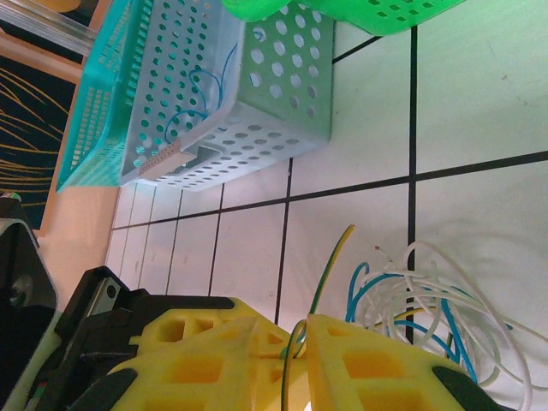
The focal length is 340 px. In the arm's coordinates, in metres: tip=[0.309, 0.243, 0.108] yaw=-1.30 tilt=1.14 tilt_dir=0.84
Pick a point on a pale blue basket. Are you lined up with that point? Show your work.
Pale blue basket: at (257, 111)
Where the gripper would land if lowered straight down: (446, 338)
Gap right in the image ≈ -0.045 m
Gap up in the image ≈ 0.117 m
Image right, in the arm's axes = (cos(yaw), sin(yaw)) = (cos(-1.30), sin(-1.30)) = (0.267, -0.964)
Image up, in the arm's axes = (-sin(yaw), cos(yaw)) = (0.964, 0.267)
Move = gap right × image right + gap up × image up = -0.045 × (0.267, -0.964) + 0.117 × (0.964, 0.267) = (0.101, 0.075) m
New position = tip + move = (0.309, 0.243) + (0.101, 0.075) = (0.410, 0.318) m
Length of the move = √(0.101² + 0.075²) = 0.126 m
Lined up (within 0.02 m)? 0.126 ≥ 0.02, so no
